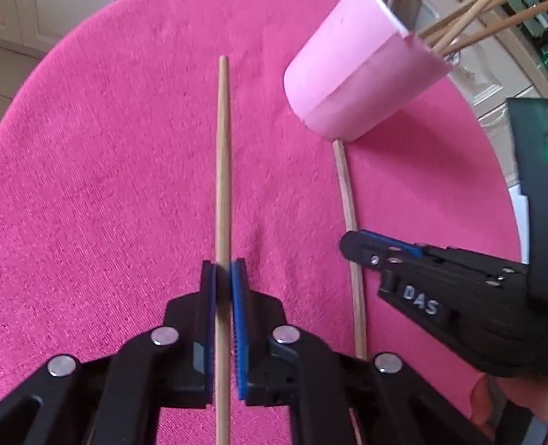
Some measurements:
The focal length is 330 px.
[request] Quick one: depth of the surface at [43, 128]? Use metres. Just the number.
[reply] 0.148
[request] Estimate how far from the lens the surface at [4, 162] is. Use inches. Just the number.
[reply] 5.3
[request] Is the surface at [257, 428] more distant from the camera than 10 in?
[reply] nope
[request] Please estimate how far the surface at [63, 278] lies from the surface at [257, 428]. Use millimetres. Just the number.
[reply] 137
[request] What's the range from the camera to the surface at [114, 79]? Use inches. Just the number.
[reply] 6.8
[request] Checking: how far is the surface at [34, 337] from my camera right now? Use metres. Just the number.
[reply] 0.126
